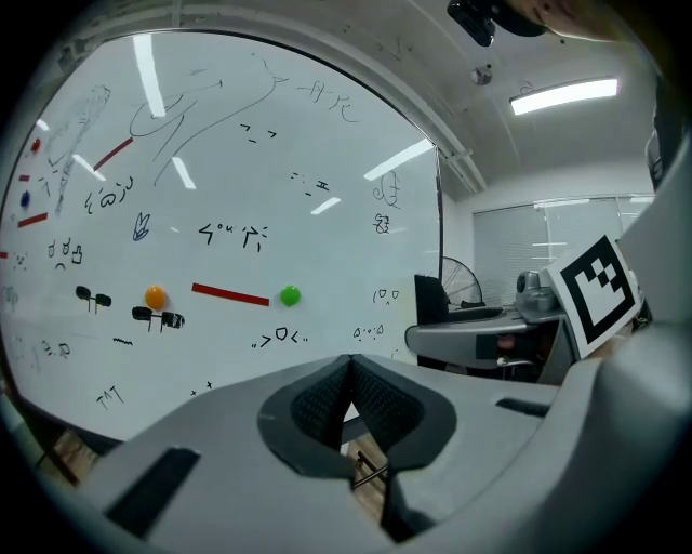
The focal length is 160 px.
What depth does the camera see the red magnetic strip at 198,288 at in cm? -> About 16.8 centimeters.
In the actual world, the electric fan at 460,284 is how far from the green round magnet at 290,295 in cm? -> The distance is about 157.6 centimeters.
